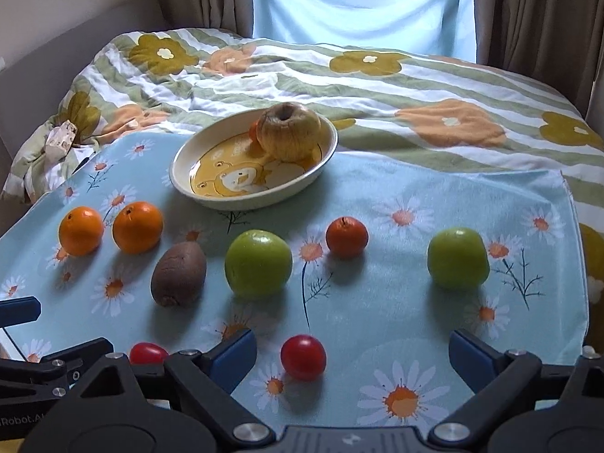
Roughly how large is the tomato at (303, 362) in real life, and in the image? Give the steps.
Actual size ≈ 3.2 cm
Endpoints: (303, 334), (303, 381)
Apparent size = 381 − 334 = 47 px
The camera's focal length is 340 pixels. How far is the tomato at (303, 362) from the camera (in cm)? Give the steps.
Depth = focal length × actual size / apparent size = 340 × 3.2 / 47 = 23.1 cm
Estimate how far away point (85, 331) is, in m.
0.249
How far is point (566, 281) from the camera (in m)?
0.268
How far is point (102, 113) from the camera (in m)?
0.877
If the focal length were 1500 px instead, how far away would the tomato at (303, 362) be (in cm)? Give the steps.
Depth = focal length × actual size / apparent size = 1500 × 3.2 / 47 = 102.1 cm
